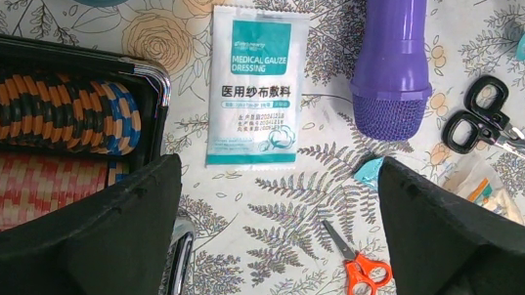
Query: From the viewpoint of the camera, is the purple torch to the right or left of the gauze sachet?
Result: right
Query: If the fingers spread to 10 centimeters, is the gauze sachet narrow enough for them? (Y/N)
Result: Y
Query: Should the gauze sachet go down or up in the frame in order to reach the purple torch?
Result: down
